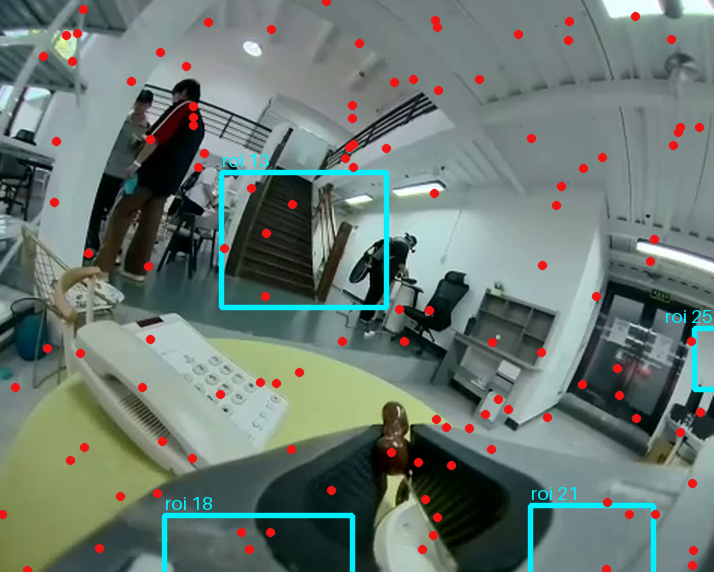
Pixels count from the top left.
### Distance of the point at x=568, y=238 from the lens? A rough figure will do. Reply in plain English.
Roughly 172cm.

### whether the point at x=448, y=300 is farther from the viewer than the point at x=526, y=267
Yep.

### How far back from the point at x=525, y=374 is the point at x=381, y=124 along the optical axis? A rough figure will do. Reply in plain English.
Roughly 220cm.

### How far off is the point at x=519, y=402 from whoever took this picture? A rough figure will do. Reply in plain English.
Estimated at 170cm.

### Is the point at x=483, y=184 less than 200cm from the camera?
Nope.

